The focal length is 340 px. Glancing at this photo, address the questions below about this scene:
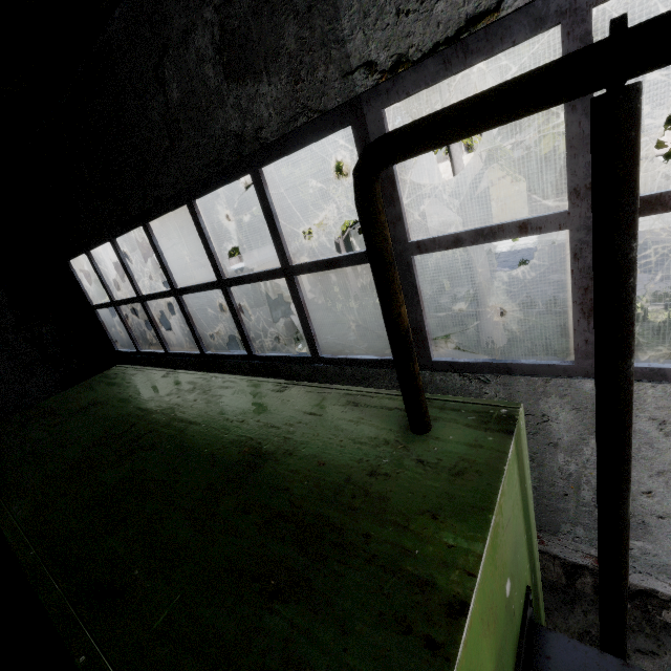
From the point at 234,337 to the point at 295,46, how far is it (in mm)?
10487

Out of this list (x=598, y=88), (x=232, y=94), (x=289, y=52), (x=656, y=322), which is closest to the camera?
(x=598, y=88)

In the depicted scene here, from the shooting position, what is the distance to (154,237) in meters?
5.22

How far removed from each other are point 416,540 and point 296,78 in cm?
343

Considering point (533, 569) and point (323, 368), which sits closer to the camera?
point (533, 569)

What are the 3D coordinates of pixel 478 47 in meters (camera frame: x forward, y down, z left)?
(2.15, -1.85, -0.92)

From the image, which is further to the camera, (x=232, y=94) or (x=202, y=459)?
(x=232, y=94)

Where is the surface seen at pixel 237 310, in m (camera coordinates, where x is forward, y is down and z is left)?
(4.85, -0.36, 1.42)

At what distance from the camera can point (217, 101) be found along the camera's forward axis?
3.38 meters

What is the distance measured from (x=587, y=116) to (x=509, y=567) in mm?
2557

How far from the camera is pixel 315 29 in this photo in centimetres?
260

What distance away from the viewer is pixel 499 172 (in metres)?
20.0

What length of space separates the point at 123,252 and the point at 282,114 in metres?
4.51

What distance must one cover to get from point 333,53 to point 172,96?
213cm

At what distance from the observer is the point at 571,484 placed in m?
3.08

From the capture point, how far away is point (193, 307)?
513 inches

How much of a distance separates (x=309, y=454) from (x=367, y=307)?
12821 millimetres

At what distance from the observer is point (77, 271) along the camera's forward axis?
764 cm

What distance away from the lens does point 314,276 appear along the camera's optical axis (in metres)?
15.8

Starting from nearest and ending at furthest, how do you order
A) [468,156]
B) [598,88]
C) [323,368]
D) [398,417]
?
[598,88] < [398,417] < [323,368] < [468,156]

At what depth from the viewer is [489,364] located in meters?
3.05

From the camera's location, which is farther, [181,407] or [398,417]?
[181,407]

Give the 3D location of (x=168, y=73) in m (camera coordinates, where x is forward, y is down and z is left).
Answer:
(3.57, -2.79, 1.78)
